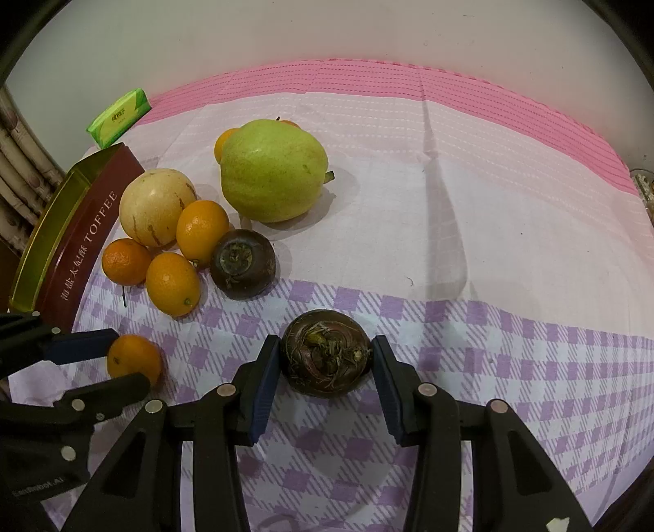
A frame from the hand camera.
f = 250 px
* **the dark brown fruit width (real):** 4.0 centimeters
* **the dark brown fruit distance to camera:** 9.9 centimeters
